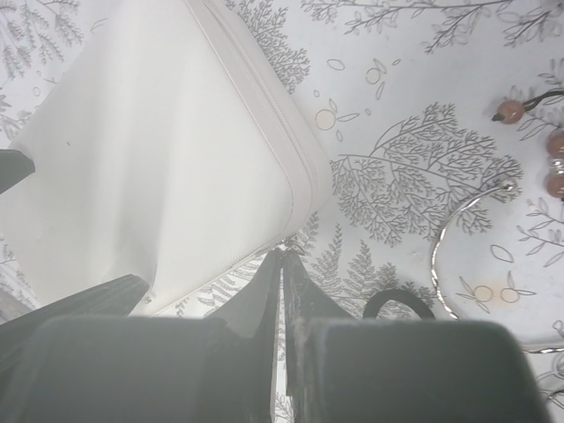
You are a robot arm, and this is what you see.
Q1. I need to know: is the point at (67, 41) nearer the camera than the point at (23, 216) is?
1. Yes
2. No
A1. 2

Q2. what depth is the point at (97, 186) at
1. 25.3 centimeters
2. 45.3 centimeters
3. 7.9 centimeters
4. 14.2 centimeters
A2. 4

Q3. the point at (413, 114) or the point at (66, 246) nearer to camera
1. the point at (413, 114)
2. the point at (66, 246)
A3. 1

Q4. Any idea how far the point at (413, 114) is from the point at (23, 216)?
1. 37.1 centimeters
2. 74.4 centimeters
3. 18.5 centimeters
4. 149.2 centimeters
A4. 3

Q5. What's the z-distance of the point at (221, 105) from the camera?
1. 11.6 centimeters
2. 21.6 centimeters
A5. 1

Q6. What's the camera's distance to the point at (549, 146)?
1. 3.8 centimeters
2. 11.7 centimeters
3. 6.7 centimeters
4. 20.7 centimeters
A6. 2

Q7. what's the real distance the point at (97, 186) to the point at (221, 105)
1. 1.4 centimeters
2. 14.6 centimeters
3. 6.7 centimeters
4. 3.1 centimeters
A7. 3

